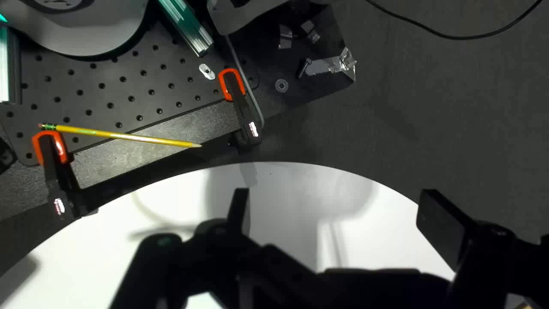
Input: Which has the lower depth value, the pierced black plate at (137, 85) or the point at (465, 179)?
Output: the pierced black plate at (137, 85)
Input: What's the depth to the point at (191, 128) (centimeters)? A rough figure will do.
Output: 42 cm
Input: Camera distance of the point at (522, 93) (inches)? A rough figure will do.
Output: 63 in
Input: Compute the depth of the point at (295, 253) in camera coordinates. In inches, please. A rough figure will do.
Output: 20 in
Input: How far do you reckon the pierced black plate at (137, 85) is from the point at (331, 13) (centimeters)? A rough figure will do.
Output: 30 cm
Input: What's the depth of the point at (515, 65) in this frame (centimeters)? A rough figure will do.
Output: 158 cm
